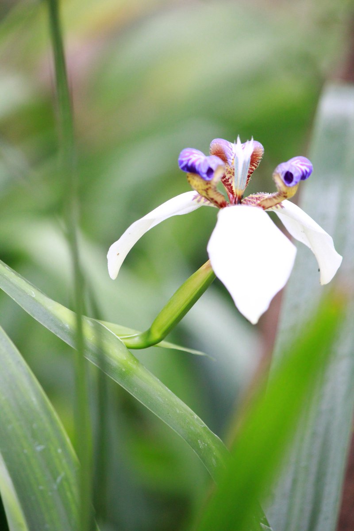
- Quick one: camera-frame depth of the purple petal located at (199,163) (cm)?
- 26.3 centimeters
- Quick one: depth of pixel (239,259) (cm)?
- 22.3 centimeters
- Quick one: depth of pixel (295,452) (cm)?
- 28.7 centimeters
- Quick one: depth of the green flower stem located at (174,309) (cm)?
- 24.8 centimeters
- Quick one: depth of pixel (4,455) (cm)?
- 23.2 centimeters
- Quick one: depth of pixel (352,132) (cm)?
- 38.4 centimeters
